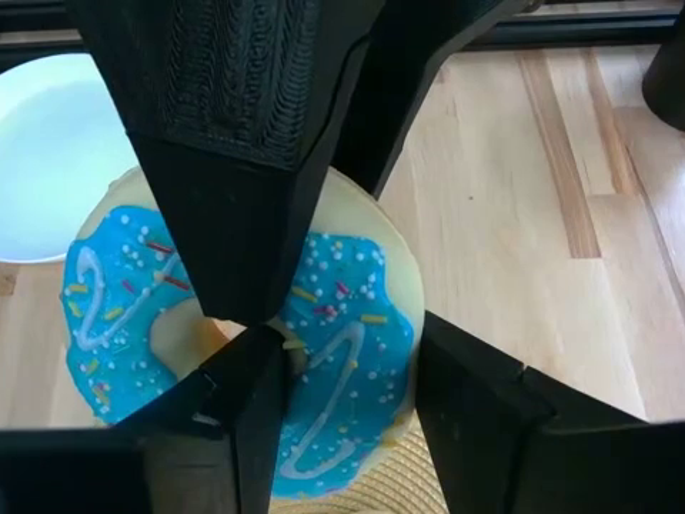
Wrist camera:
(1) What's the length of the vector from the surface at (x=7, y=289) to the surface at (x=127, y=410)? A rough figure will do.
Solution: 31 cm
(2) Check whether the surface at (x=652, y=391) lies at a greater depth than the surface at (x=468, y=456).
Solution: yes
(3) The surface at (x=127, y=410) or the surface at (x=7, y=289), which one's closer?
Solution: the surface at (x=127, y=410)
(4) How far away does the surface at (x=318, y=267) sit from the point where this was shot? A rough figure will do.
Solution: 8 cm
(5) closer one? the surface at (x=601, y=279) / the surface at (x=443, y=450)
Solution: the surface at (x=443, y=450)
